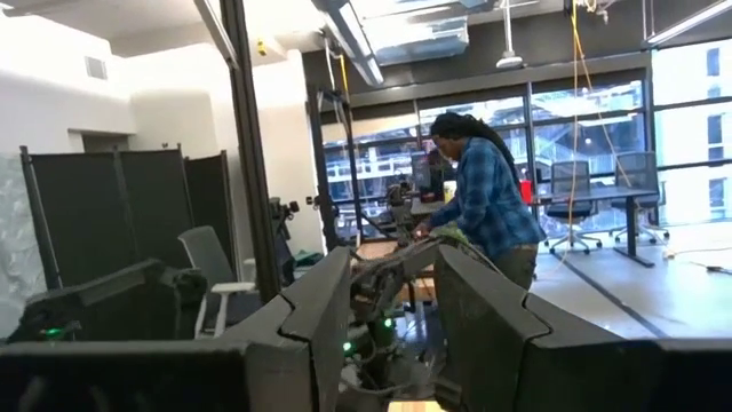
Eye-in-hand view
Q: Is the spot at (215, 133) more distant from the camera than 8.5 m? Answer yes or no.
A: No.
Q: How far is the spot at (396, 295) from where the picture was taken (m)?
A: 0.61
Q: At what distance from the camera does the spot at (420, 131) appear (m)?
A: 5.16
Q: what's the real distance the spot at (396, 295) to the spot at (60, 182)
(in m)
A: 2.81
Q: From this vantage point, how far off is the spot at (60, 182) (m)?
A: 2.47
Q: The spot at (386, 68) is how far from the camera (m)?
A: 5.15
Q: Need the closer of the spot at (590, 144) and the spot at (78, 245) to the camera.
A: spot at (78, 245)
